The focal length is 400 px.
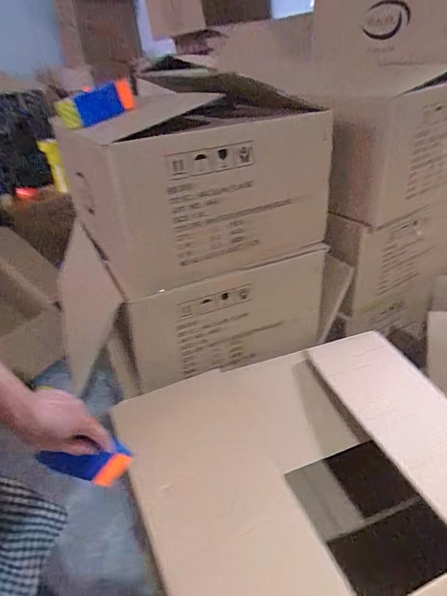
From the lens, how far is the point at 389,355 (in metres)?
0.918

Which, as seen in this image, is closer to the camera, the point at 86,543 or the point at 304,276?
the point at 304,276

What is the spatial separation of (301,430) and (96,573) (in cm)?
85.9

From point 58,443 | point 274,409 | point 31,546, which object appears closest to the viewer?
point 58,443

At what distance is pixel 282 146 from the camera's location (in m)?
0.787

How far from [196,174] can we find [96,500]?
110.3 centimetres

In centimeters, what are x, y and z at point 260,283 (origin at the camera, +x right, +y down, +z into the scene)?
(8.3, -3.3, 87.9)

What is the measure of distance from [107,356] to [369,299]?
0.798m

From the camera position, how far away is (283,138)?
77.8 cm

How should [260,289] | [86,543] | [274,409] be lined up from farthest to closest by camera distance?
1. [86,543]
2. [260,289]
3. [274,409]

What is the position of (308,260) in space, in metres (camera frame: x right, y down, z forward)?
(0.198, -0.087, 0.920)

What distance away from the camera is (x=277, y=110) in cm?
86.2

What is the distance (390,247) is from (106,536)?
1.219 metres

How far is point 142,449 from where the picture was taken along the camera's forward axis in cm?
73.8

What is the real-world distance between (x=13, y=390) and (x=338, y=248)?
0.809 m

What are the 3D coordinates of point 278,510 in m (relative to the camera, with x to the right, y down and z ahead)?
(0.096, 0.373, 0.696)

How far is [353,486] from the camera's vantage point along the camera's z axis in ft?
3.124

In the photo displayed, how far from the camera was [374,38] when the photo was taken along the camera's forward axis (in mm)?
1323

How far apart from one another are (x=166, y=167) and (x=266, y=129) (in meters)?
0.217

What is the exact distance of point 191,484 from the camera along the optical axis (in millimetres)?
719

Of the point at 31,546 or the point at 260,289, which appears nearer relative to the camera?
the point at 31,546

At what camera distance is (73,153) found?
0.881 meters

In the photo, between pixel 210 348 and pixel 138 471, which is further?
pixel 210 348
